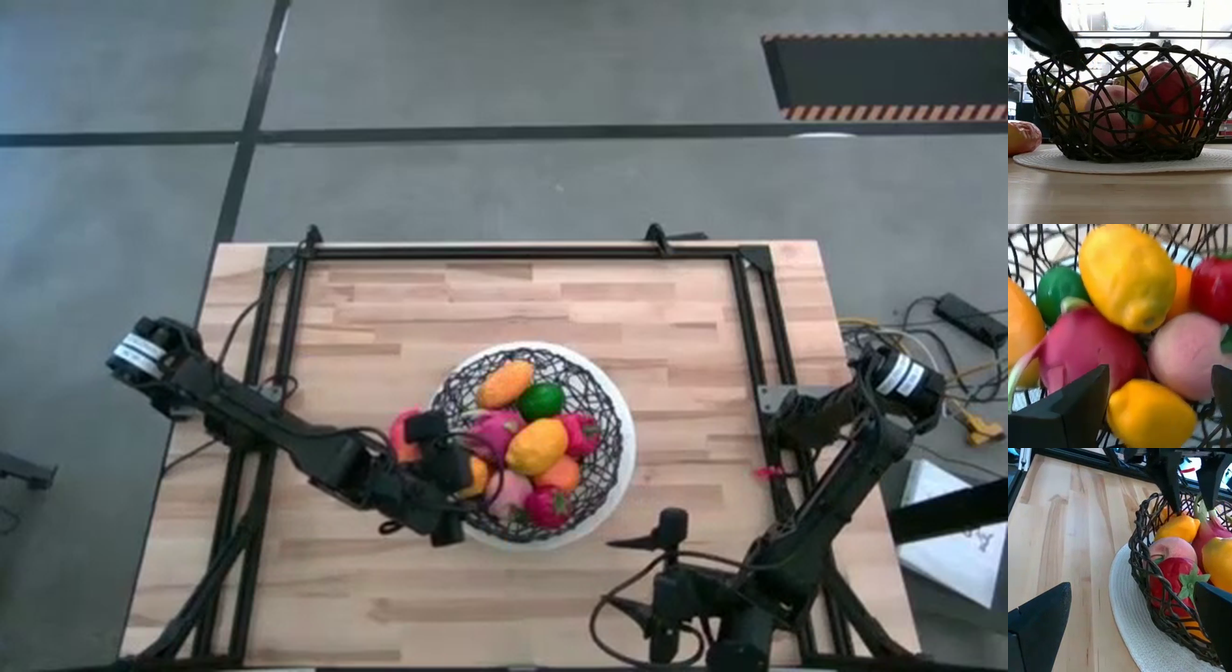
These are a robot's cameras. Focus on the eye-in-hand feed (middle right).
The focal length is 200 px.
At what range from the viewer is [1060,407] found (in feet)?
0.21

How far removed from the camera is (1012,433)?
4.1 cm

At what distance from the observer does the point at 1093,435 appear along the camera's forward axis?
3.31 inches

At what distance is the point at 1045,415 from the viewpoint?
0.194 feet

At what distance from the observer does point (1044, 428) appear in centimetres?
5.1

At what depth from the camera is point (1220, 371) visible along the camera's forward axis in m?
0.09

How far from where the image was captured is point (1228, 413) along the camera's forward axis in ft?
0.28

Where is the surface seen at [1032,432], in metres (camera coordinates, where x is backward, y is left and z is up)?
(-0.047, 0.019, -0.022)

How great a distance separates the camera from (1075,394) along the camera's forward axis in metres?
0.07

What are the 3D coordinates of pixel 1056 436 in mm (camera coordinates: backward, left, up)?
(-57, 17, -28)

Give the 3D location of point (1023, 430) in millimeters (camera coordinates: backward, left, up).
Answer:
(-44, 20, -20)

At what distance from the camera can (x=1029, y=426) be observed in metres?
0.05
